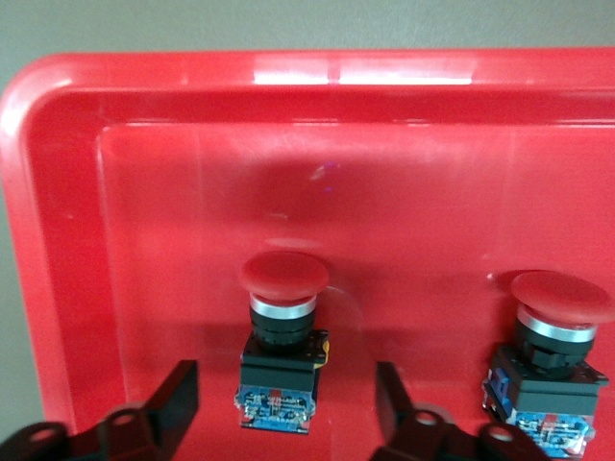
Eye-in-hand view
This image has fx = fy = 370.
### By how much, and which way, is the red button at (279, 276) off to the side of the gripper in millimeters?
Left: 3 mm.

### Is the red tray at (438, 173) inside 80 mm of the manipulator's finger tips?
No.

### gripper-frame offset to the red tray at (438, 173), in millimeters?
Right: 67 mm; up: 89 mm; forward: 7 mm.

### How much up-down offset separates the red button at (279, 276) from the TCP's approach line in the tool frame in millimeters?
Up: 45 mm.

